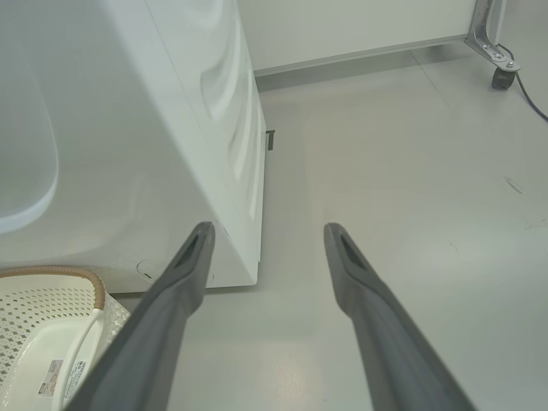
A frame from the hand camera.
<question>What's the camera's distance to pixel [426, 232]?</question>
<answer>Looks like 19.4 in.</answer>
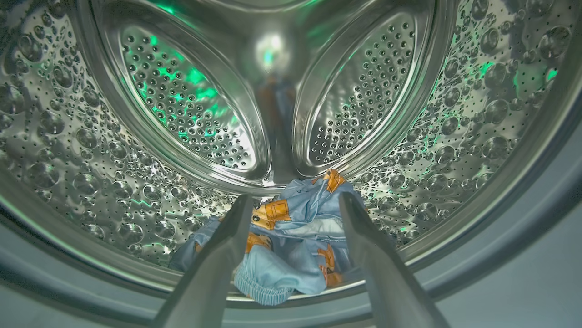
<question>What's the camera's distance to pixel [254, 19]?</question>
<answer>Looks like 10.8 in.</answer>
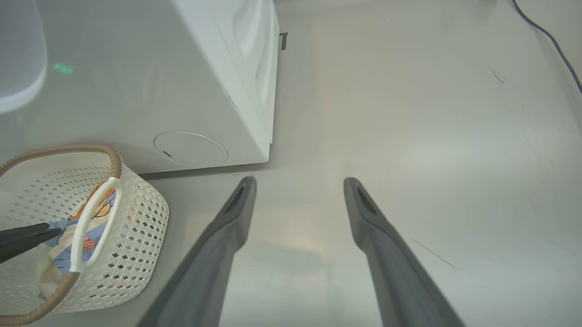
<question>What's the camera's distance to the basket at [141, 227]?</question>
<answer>Looks like 13.0 in.</answer>
